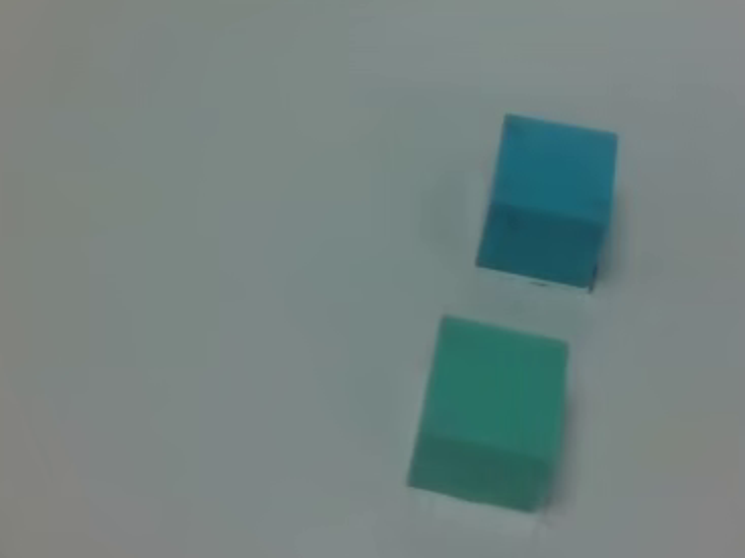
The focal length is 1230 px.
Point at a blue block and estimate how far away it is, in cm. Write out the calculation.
Position in the image: (555, 183)
Opposite edges: (536, 276), (566, 125)
Span in pixels = sqrt((566 - 536)^2 + (276 - 125)^2) = 154 px
True span: about 5.2 cm
Depth = focal length * true span / span in pixels = 1230 * 5.2 / 154 = 41.5 cm
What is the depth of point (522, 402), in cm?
35.2
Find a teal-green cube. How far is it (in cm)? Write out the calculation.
Position in the image: (492, 429)
Opposite edges: (477, 500), (512, 331)
Span in pixels = sqrt((512 - 477)^2 + (500 - 331)^2) = 173 px
True span: about 5.1 cm
Depth = focal length * true span / span in pixels = 1230 * 5.1 / 173 = 36.3 cm
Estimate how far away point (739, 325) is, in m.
0.419
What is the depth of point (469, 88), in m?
0.478
